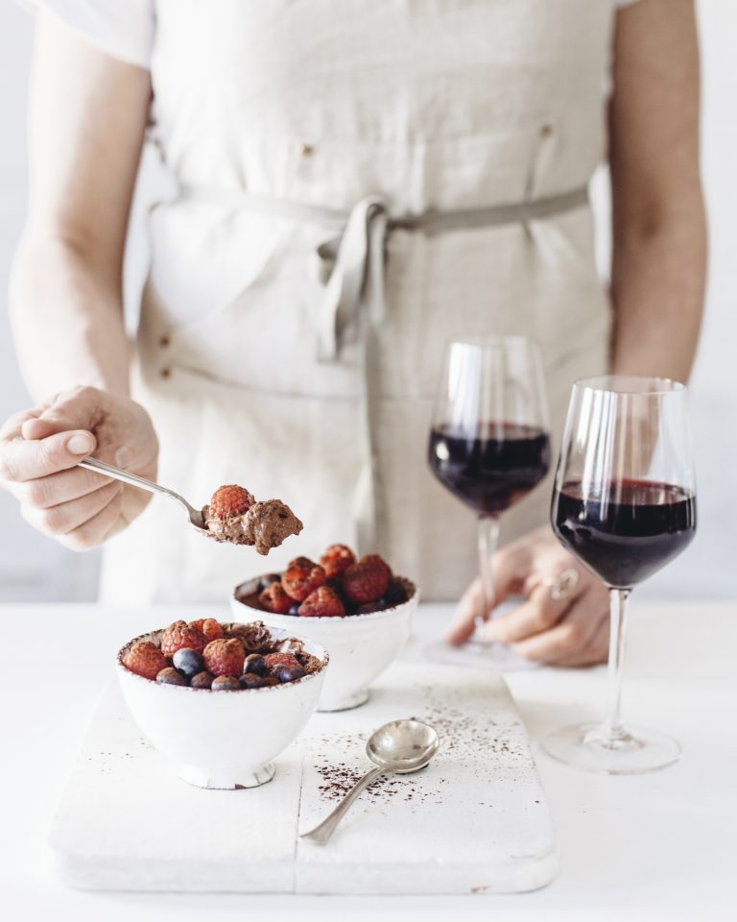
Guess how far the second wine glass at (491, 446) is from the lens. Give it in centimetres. From the lens, the second wine glass at (491, 446) is about 129.8 cm away.
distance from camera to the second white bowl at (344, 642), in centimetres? The distance from the camera to the second white bowl at (344, 642) comes out to 110.2 cm.
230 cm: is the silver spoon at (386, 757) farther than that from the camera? no
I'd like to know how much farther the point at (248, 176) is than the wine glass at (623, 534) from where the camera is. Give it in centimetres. Relative to the camera, the point at (248, 176) is deeper than the wine glass at (623, 534) by 40.4 cm.
